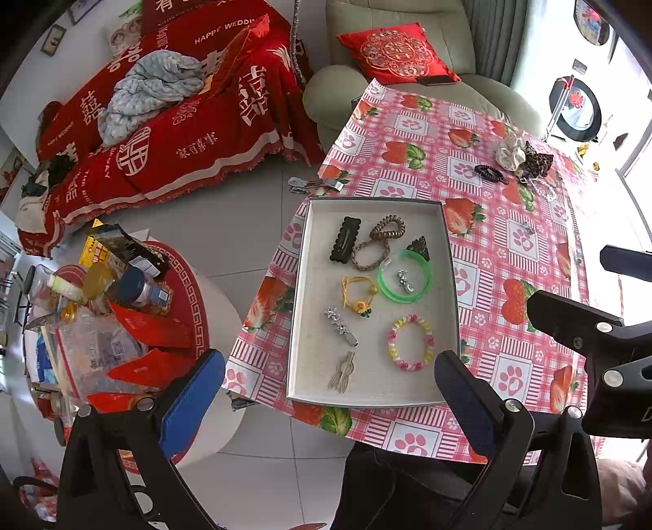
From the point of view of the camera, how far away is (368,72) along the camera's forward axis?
75.4 centimetres

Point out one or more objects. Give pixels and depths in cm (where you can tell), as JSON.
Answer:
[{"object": "braided band", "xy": [369, 255]}, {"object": "tabletop", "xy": [509, 245], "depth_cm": 34.6}]

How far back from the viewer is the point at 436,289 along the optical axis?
0.329 meters

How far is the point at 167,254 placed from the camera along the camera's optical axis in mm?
657

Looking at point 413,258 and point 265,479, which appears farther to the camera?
point 265,479

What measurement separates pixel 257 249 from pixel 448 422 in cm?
92.5

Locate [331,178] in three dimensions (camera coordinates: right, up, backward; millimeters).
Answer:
(5, 183, -432)

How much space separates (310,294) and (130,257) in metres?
0.512

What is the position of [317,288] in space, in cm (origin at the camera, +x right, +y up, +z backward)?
(-1.5, -1.3, -35.1)

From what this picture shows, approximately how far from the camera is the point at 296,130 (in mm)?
912

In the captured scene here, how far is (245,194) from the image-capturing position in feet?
3.659

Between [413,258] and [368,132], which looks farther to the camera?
[368,132]

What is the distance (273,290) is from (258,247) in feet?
2.339

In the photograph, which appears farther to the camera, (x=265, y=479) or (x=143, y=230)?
(x=143, y=230)

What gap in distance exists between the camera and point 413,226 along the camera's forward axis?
37.1 cm

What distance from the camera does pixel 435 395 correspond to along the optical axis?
278mm

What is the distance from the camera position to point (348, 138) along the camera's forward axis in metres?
0.464

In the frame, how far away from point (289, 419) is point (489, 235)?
814 mm
